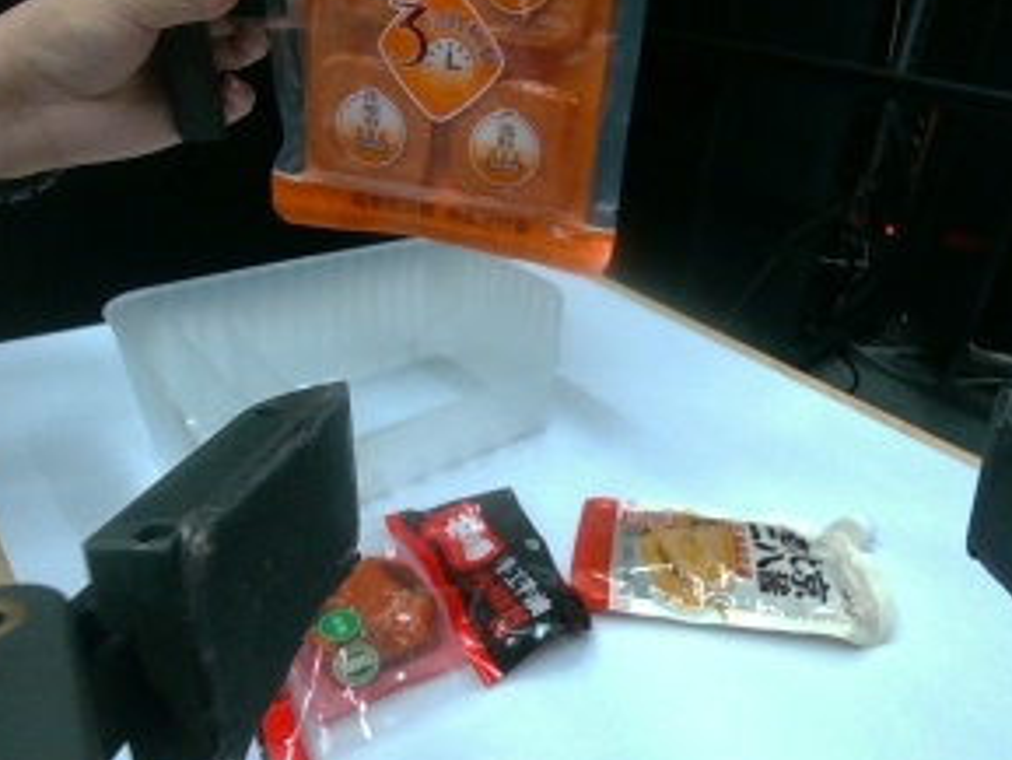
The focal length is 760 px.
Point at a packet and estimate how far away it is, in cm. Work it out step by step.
Position in the image: (677, 565)
Edges: (576, 557), (883, 584)
Span in pixels = √((883 − 576)² + (584 − 557)²) = 308 px
Real span ≈ 16.1 cm
Distance from the camera = focal length × real span / span in pixels = 760 × 16.1 / 308 = 39.7 cm
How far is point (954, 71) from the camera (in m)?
1.759
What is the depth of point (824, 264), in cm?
182.6
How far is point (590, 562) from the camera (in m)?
0.389
